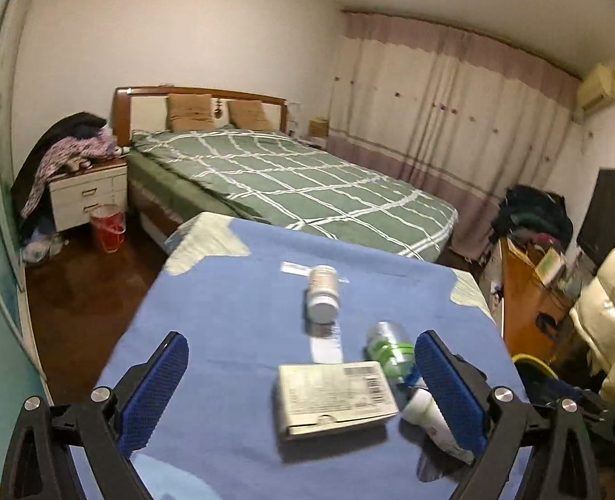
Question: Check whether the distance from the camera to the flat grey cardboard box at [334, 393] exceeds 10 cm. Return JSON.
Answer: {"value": true}

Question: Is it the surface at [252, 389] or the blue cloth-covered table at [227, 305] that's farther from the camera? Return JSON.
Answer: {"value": "blue cloth-covered table at [227, 305]"}

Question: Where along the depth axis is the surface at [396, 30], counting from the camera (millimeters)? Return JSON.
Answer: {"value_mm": 2452}

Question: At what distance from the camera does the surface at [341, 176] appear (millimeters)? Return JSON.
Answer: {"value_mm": 1975}

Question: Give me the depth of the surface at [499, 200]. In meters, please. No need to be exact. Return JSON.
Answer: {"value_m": 2.41}

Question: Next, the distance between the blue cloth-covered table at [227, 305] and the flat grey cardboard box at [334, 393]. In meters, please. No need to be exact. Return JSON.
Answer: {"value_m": 0.19}

